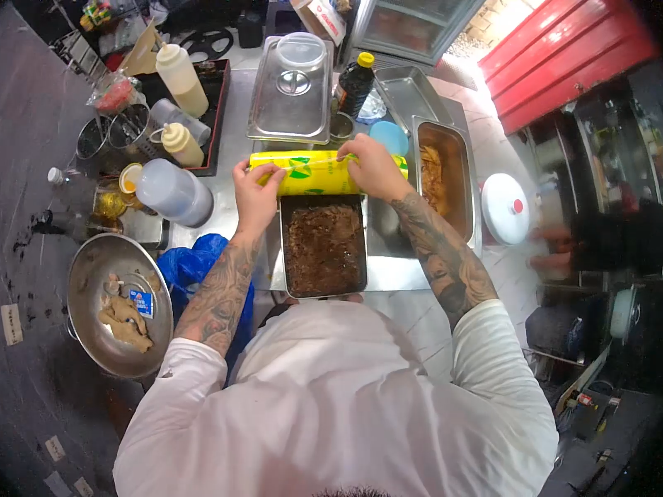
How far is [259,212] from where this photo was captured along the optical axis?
408 millimetres

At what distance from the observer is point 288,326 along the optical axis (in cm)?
39.2

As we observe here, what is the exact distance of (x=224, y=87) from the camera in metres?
0.547

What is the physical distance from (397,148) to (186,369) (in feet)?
1.997

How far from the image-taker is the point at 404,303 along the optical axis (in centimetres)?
147.1

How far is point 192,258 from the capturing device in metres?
0.446

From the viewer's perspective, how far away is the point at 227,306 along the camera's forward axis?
0.364m

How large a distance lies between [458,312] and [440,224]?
5.47 inches

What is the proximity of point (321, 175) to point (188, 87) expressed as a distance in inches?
15.57

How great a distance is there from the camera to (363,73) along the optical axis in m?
0.430

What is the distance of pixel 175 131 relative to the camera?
0.403 metres

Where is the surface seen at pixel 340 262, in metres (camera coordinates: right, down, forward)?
(0.021, 0.032, 0.608)

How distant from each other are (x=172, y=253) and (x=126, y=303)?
23.9 centimetres

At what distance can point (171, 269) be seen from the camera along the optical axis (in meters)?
0.417

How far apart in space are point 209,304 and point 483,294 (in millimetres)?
411

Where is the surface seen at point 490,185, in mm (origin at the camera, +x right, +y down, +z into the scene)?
(589, -222, 779)

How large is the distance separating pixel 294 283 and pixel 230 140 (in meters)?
0.421

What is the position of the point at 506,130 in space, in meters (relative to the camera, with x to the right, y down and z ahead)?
(1.596, -1.027, 1.693)
